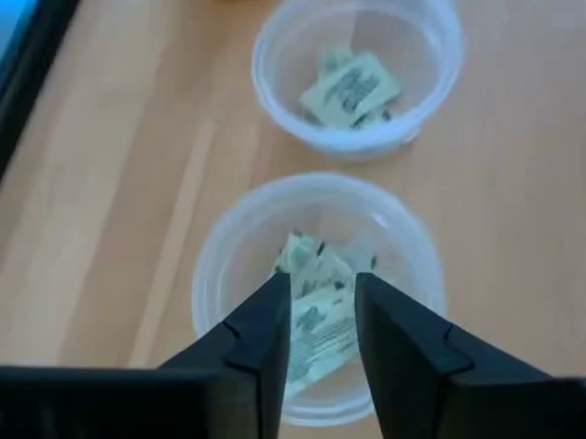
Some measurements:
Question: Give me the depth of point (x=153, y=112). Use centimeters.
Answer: 27.9

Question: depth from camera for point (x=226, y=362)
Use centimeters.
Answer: 5.9

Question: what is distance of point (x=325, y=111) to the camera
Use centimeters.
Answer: 23.3

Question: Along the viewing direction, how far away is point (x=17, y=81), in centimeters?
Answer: 29.3

